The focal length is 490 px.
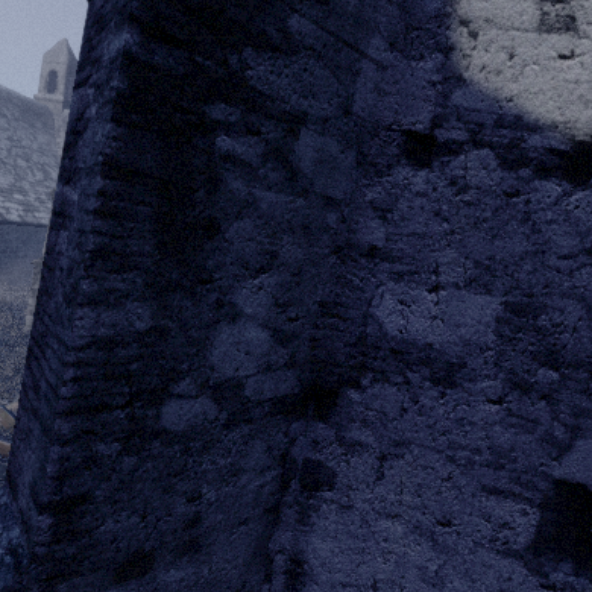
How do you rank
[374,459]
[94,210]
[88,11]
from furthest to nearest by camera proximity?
[374,459], [88,11], [94,210]

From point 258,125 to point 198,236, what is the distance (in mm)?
580

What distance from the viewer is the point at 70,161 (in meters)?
2.06

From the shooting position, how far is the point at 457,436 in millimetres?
2692

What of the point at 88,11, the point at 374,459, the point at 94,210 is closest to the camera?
the point at 94,210

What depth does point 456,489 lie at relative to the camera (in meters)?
2.71

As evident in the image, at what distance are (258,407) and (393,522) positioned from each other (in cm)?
102

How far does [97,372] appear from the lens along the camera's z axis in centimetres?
188

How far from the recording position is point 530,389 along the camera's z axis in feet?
8.59

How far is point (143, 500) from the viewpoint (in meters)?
2.14

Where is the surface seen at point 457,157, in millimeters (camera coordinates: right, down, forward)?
(840, -736, 2574)

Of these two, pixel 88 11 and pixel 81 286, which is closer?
pixel 81 286

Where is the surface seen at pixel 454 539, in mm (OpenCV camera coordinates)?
(839, 1296, 2738)

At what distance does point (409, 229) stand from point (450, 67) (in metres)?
0.87

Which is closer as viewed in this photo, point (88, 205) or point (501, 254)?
point (88, 205)

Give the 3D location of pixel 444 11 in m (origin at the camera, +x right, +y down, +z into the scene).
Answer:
(0.77, -1.50, 2.53)

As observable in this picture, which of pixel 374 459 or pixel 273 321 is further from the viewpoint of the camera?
pixel 374 459

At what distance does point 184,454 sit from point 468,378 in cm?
151

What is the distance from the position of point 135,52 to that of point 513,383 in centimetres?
237

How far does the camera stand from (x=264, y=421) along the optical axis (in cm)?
257

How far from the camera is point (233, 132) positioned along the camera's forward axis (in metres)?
2.08

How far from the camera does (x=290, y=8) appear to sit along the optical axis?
6.95 feet

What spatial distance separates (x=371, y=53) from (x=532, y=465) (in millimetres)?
2285
